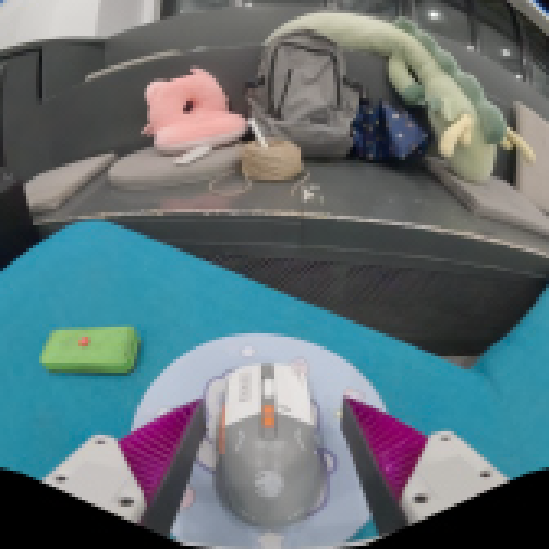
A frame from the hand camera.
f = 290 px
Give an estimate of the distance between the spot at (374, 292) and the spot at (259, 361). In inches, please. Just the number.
15.7
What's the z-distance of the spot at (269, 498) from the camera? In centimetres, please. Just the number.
12.1
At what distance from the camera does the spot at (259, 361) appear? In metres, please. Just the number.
0.239
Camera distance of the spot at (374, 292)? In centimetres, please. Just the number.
56.9
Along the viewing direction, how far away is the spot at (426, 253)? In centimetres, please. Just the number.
51.1
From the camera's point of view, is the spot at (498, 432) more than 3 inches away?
yes
